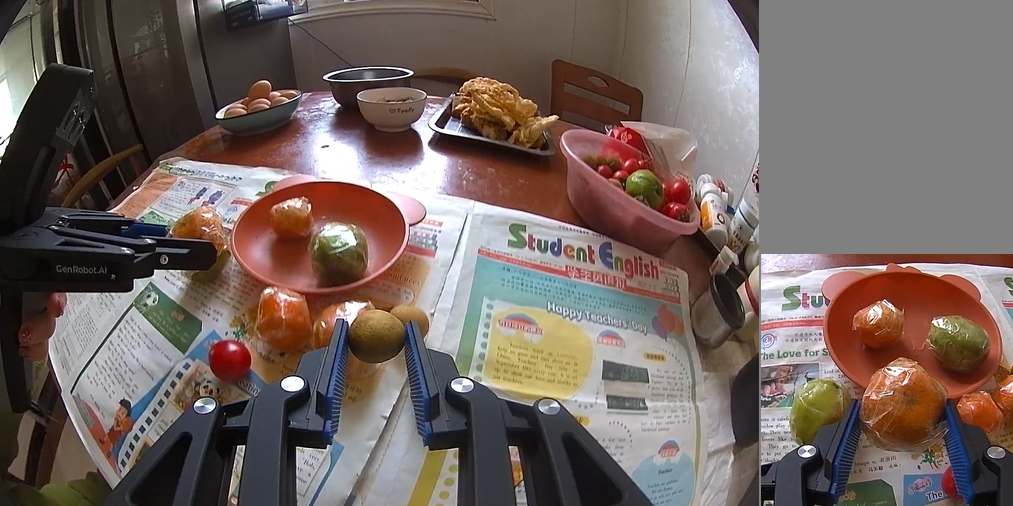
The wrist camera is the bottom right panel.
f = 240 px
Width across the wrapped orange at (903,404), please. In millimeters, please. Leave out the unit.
36
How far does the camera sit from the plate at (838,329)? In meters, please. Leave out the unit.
0.192
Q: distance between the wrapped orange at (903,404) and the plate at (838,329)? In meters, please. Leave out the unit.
0.111
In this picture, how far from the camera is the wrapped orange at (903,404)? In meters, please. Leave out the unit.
0.102
